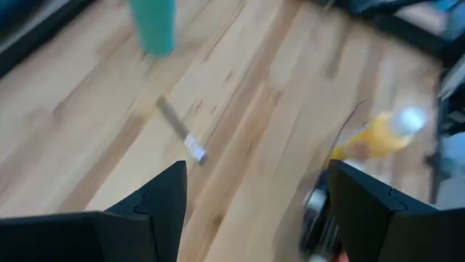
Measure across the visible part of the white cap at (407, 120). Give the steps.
Real size ≈ 3.1 cm
Edges: (405, 108), (411, 135)
Apparent size = √((411 - 405)² + (135 - 108)²) = 28 px
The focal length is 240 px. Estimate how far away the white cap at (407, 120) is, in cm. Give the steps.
Depth = focal length · real size / apparent size = 240 · 3.1 / 28 = 26.6 cm
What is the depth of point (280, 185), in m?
0.382
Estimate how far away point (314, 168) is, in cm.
40.5
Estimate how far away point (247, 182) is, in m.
0.374
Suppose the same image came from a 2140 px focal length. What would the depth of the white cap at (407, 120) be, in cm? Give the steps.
Depth = focal length · real size / apparent size = 2140 · 3.1 / 28 = 236.9 cm
